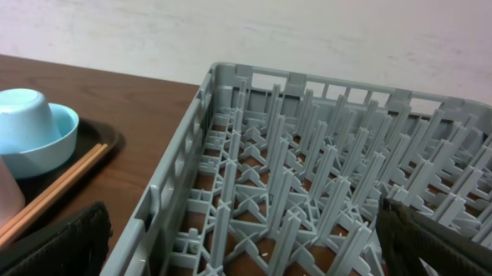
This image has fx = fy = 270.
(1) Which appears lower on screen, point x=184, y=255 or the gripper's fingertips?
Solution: point x=184, y=255
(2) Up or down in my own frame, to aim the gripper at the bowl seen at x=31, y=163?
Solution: down
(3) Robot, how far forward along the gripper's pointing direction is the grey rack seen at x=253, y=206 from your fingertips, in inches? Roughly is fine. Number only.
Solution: 6
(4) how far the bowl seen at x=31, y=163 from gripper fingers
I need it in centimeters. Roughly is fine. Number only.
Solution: 31
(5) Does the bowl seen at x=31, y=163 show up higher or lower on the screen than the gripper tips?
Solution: higher
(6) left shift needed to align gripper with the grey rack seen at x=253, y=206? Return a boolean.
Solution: false
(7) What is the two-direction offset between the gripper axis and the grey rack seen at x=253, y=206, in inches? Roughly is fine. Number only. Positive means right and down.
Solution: [1, 5]
